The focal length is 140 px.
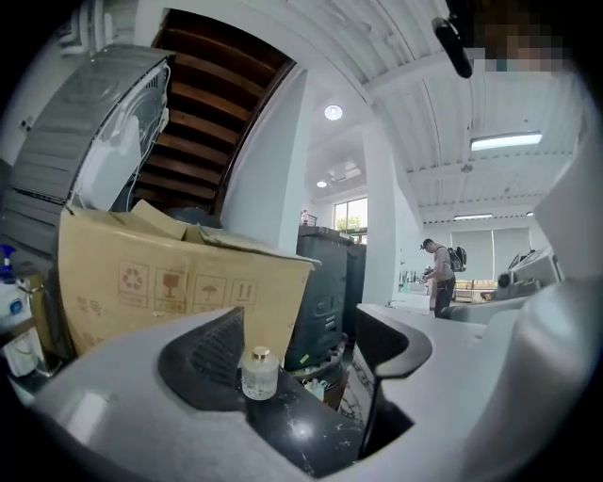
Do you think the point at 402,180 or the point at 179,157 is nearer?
the point at 179,157

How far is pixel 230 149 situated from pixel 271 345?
1.87m

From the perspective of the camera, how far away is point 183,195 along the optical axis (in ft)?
5.34

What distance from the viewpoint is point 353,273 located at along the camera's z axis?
134.8cm

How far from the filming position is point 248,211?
3.184ft

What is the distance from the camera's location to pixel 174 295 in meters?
0.17

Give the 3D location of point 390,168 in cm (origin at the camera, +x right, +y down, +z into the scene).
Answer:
(80.2, -62.8, 108.1)

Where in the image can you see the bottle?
[258, 379]

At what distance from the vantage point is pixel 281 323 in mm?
309

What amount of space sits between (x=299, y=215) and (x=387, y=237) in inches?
31.87

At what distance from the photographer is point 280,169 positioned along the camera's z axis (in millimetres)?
696

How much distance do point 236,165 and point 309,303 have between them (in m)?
2.26

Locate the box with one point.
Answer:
[170, 283]

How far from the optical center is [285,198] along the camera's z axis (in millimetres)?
607

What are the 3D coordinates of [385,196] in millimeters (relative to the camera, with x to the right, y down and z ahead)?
(727, -366, 1092)

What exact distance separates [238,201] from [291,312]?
1215mm

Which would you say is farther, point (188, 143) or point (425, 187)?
point (425, 187)

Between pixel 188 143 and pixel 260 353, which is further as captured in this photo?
pixel 188 143

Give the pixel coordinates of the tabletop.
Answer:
(300, 431)

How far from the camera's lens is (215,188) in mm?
1728
